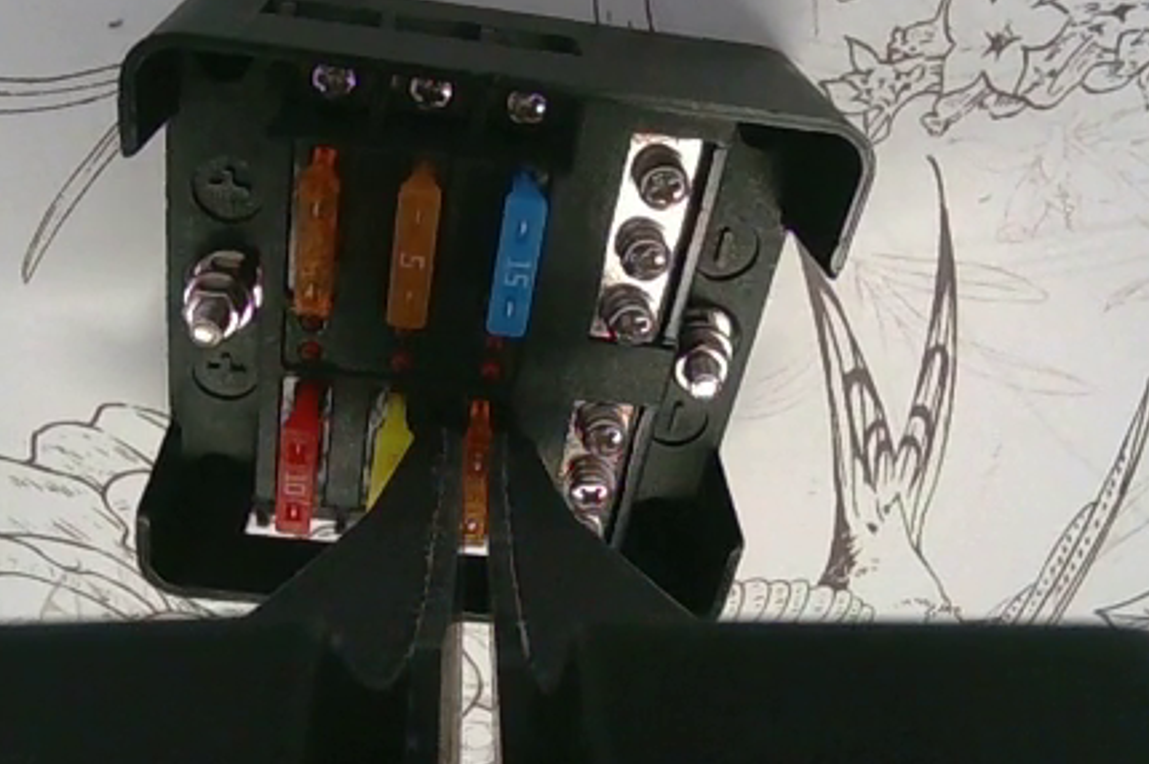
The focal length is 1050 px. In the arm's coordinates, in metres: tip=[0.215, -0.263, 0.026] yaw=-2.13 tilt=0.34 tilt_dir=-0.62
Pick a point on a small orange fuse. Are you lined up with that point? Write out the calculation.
Small orange fuse: pixel (479, 434)
Where the gripper would land: (449, 346)
Offset right in the image ≈ 0.005 m
Offset up in the image ≈ 0.008 m, ignoring height (the point only appears below the landing spot because of the viewpoint)
Image right, in the arm's axes = (cos(yaw), sin(yaw)) = (cos(-2.13), sin(-2.13)) = (-0.531, -0.848)
Image up, in the arm's axes = (-sin(yaw), cos(yaw)) = (0.848, -0.531)
Move = offset right * image right + offset up * image up = 0.005 * (-0.531, -0.848) + 0.008 * (0.848, -0.531) = (0.004, -0.008) m
New position = tip + move = (0.215, -0.263) + (0.004, -0.008) = (0.219, -0.271) m
Distance to move = sqrt(0.004^2 + (-0.008)^2) = 0.009 m
Lined up (within 0.02 m)? 0.009 < 0.02, so yes
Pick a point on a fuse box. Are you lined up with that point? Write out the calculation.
Fuse box: pixel (455, 215)
Where the gripper would land: (449, 346)
Offset right in the image ≈ 0.002 m
Offset up in the image ≈ 0.035 m
Image right, in the arm's axes = (cos(yaw), sin(yaw)) = (cos(-2.13), sin(-2.13)) = (-0.531, -0.848)
Image up, in the arm's axes = (-sin(yaw), cos(yaw)) = (0.848, -0.531)
Move = offset right * image right + offset up * image up = 0.002 * (-0.531, -0.848) + 0.035 * (0.848, -0.531) = (0.029, -0.020) m
New position = tip + move = (0.215, -0.263) + (0.029, -0.020) = (0.244, -0.283) m
Distance to move = sqrt(0.029^2 + (-0.020)^2) = 0.035 m
Lined up (within 0.02 m)? 0.035 >= 0.02, so no
